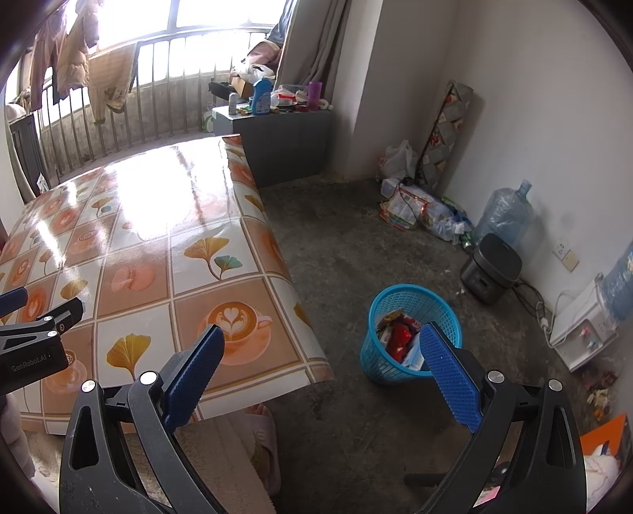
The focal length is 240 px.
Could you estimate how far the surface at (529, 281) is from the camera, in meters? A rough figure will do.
1.05 meters.
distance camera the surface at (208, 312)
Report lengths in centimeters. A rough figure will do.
20 centimeters.
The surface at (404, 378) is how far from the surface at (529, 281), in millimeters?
1167 millimeters.
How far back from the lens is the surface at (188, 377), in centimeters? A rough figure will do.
7 centimeters.
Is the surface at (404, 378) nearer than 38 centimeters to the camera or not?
No.
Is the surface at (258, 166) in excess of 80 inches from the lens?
No.
